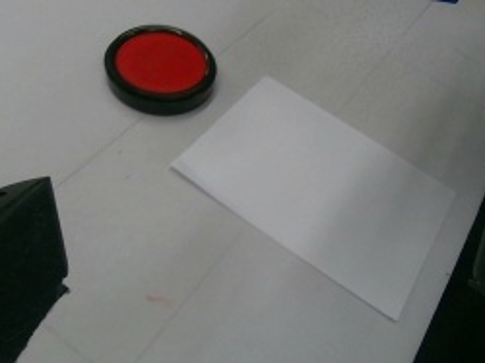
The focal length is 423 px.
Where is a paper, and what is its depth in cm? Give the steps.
Position in the image: (317, 190)
Endpoints: (218, 119), (426, 257)
Apparent size = sqrt((426 - 218)**2 + (257 - 119)**2) = 250 px
True size ~ 14.9 cm
Distance from the camera = focal length * true size / apparent size = 423 * 14.9 / 250 = 25.2 cm
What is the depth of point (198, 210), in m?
0.230
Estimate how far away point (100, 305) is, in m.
0.196
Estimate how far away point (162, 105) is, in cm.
25.0
